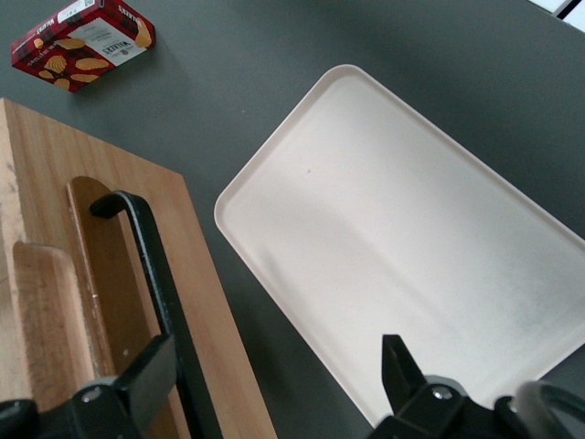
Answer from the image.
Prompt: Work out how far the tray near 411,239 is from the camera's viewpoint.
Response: 37.8 centimeters

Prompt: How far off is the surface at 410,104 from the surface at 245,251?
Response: 26.6 centimeters

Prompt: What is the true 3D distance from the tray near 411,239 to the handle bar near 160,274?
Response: 27.3 centimeters

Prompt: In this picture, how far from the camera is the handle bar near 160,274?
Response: 18.8 centimeters

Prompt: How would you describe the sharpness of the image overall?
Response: Slightly soft

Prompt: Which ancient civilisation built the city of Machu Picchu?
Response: Machu Picchu was built by the Inca civilisation.

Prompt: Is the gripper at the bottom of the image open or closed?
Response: The gripper is open, with its two jaws set well apart.

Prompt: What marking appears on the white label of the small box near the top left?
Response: A barcode

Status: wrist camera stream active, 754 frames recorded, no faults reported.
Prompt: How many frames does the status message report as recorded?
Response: 754 frames

